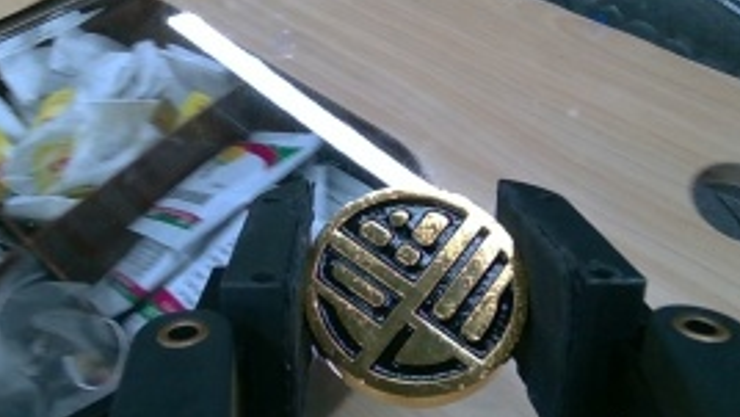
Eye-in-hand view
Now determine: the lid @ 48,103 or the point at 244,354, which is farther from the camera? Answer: the lid @ 48,103
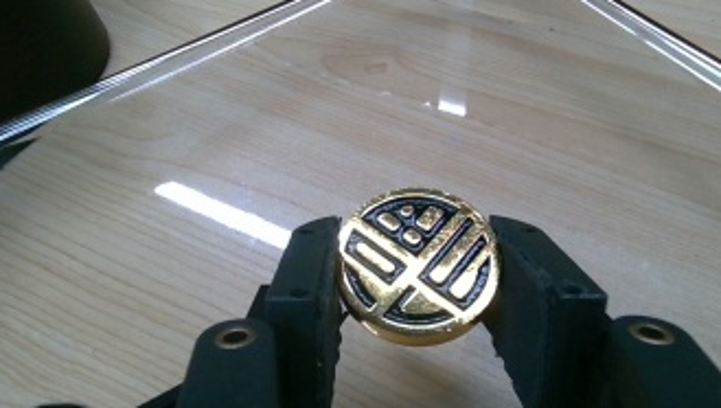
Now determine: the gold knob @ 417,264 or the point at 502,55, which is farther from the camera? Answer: the point at 502,55
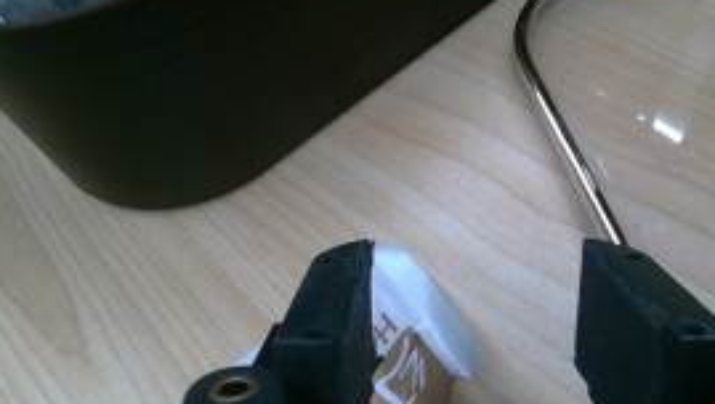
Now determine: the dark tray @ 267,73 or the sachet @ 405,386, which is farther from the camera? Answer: the dark tray
